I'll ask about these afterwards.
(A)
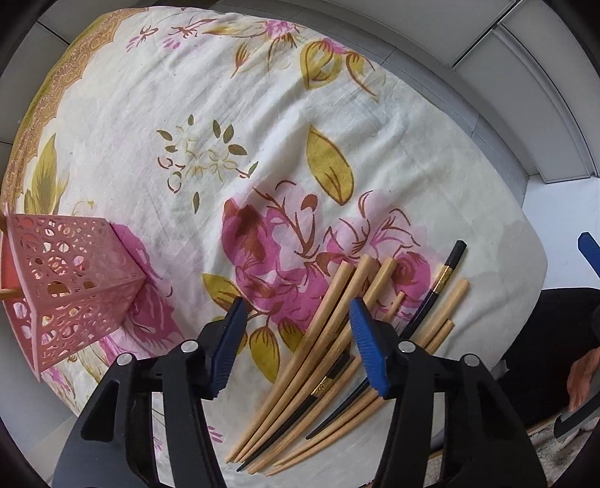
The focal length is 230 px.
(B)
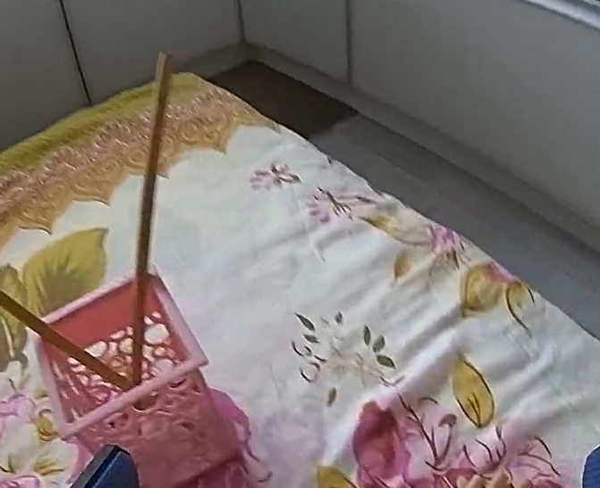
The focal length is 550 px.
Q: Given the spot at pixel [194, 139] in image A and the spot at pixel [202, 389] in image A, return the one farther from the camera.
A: The spot at pixel [194, 139] in image A.
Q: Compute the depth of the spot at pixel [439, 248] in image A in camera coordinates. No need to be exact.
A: 136 mm.
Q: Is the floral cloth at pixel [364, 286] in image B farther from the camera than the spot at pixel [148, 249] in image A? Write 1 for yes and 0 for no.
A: 1
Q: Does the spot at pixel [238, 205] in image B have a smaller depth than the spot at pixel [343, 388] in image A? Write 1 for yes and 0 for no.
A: 0
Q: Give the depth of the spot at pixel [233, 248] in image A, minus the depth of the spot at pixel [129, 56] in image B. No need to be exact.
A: -982 mm.
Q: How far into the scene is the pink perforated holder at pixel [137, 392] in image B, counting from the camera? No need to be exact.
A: 229 mm.
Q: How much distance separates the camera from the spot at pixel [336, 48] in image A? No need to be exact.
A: 127 mm.
